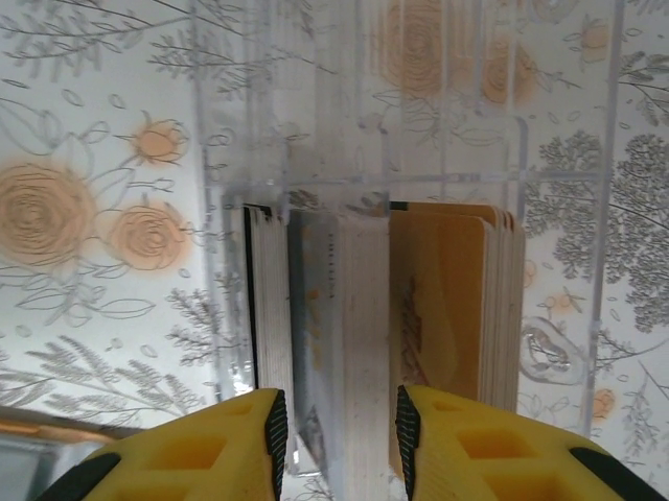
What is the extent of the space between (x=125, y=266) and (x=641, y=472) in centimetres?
30.6

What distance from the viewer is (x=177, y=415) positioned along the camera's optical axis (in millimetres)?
179

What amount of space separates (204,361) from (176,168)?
0.083 m

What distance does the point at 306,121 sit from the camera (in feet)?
0.567

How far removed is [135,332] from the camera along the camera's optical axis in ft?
0.560

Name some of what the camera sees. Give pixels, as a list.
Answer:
- thin plastic credit cards (335, 313)

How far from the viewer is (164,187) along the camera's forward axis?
0.165 metres

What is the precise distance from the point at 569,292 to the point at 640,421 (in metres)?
0.098

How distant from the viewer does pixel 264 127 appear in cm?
17.0

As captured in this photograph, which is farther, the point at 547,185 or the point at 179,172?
the point at 547,185

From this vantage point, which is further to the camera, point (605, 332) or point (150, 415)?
point (605, 332)

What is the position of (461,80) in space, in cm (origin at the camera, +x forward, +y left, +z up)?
(18.4, -5.6, 7.7)

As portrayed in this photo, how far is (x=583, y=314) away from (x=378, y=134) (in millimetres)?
147

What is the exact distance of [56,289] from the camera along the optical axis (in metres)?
0.162

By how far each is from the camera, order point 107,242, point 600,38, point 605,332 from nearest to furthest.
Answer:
point 107,242 → point 600,38 → point 605,332

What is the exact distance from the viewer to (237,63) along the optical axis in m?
0.164

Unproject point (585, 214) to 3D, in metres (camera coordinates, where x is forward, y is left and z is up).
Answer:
(0.208, -0.128, 0.018)

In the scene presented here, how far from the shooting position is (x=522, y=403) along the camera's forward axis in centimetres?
21.6
